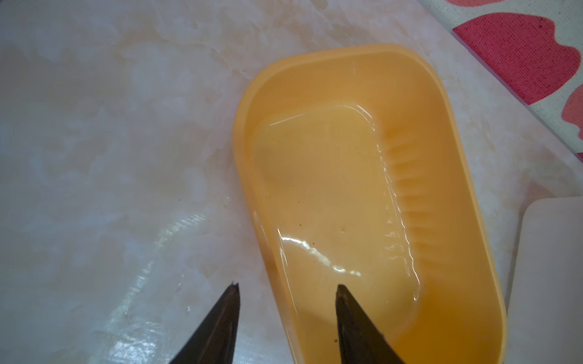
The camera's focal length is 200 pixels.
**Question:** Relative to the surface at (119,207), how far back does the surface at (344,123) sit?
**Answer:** Around 6.1 cm

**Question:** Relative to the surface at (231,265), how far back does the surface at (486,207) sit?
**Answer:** Around 9.1 cm

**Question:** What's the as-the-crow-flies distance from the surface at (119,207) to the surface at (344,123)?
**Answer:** Around 19.7 cm

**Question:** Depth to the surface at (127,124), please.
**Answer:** Around 14.7 cm

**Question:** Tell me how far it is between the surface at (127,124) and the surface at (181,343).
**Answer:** Around 15.4 cm

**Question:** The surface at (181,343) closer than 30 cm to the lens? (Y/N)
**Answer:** Y

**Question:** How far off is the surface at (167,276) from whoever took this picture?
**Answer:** Around 14.8 cm

